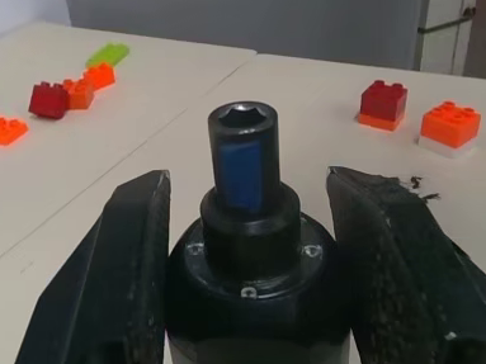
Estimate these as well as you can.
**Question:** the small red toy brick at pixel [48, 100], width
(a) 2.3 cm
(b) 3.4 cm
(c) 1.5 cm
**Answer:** b

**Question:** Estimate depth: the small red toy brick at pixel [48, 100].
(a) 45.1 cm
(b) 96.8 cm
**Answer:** a

